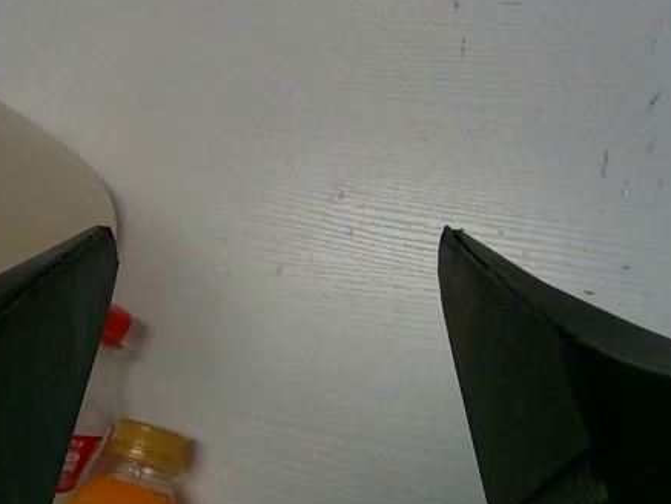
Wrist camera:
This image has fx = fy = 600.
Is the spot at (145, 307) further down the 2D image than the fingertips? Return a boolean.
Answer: True
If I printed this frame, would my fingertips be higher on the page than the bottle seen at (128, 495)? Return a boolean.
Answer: True
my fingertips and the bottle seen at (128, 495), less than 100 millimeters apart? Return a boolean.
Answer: False
